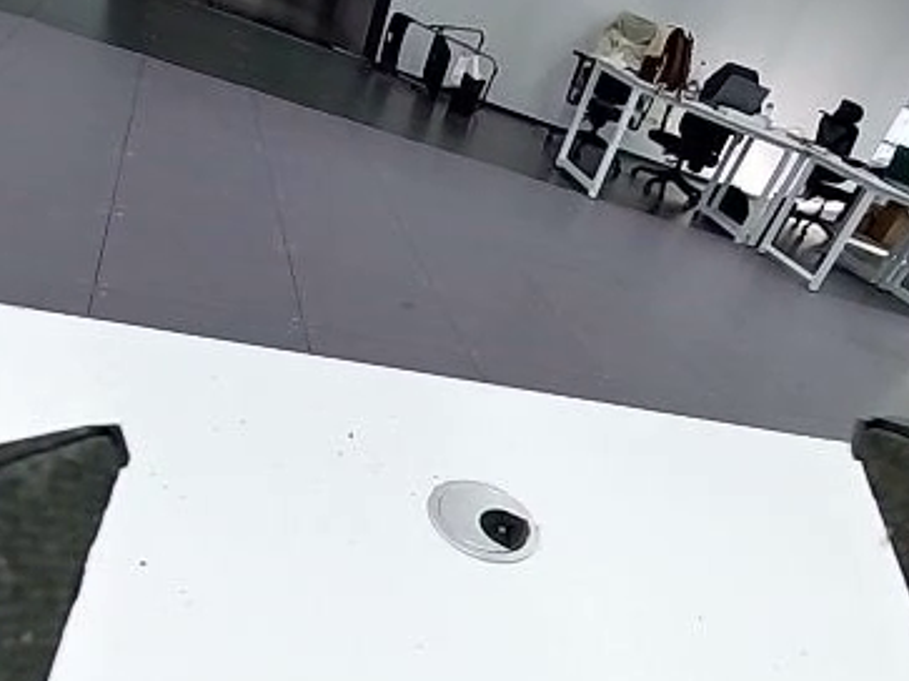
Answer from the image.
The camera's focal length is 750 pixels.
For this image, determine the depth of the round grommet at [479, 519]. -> About 38.4 cm
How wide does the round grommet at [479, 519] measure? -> About 6.1 cm
